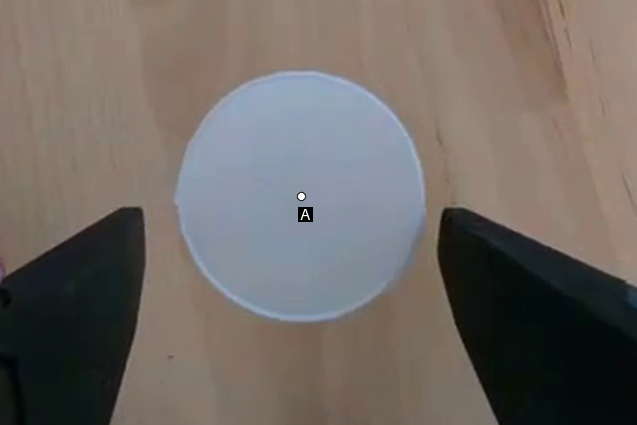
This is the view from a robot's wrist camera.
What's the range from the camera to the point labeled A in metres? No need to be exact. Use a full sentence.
Along the camera's viewing axis, the point labeled A is 0.11 m out.
